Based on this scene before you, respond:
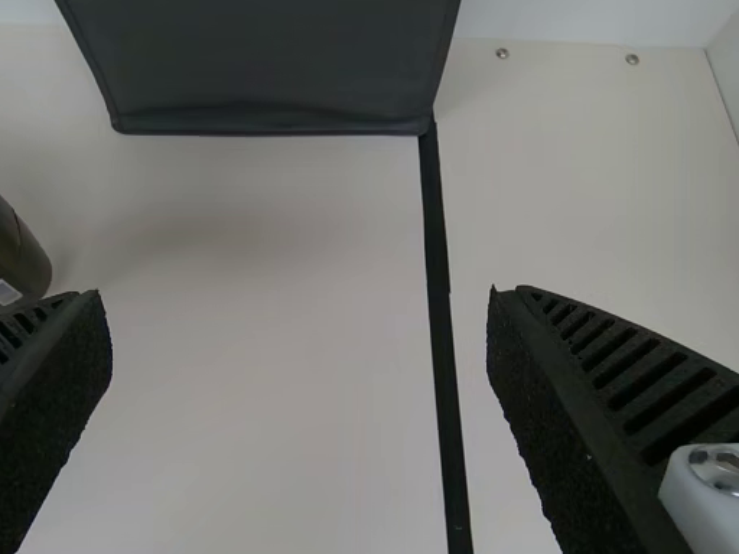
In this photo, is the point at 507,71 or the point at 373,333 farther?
the point at 507,71

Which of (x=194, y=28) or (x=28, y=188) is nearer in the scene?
(x=194, y=28)

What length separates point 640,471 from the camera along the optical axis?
2.79 inches

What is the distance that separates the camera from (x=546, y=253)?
499mm

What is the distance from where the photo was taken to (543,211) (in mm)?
517

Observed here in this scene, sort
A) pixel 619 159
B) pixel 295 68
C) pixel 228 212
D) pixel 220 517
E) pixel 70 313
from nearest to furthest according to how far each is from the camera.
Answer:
1. pixel 70 313
2. pixel 220 517
3. pixel 295 68
4. pixel 228 212
5. pixel 619 159

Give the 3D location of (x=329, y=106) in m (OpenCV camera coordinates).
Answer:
(-0.035, -0.151, 0.498)

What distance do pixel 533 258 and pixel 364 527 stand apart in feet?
0.848

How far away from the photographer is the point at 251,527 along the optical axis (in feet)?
1.266

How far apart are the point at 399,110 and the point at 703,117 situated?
31.8cm

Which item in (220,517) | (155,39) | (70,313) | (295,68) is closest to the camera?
(70,313)

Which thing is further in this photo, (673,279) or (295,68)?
(673,279)

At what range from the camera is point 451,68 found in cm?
58.0

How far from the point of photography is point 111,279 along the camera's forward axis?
0.451 m

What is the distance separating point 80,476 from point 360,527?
0.199 m

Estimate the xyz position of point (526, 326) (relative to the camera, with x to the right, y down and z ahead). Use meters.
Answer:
(0.027, 0.009, 0.101)

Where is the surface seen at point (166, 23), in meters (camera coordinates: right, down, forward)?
(-0.148, -0.185, 0.401)

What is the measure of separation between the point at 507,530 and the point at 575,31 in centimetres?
49.2

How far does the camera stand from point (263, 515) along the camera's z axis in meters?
0.389

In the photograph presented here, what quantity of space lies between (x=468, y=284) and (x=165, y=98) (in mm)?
305

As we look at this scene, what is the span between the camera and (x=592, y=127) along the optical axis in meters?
0.564

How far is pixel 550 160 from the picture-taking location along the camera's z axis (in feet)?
1.779

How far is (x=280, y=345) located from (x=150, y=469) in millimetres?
128
